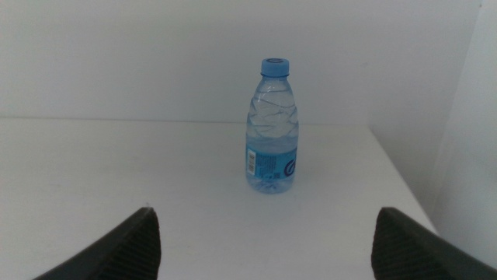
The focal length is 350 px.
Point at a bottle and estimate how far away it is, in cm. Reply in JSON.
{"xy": [272, 117], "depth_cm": 40.6}
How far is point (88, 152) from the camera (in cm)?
52.1
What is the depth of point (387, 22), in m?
0.568
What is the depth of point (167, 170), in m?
0.487
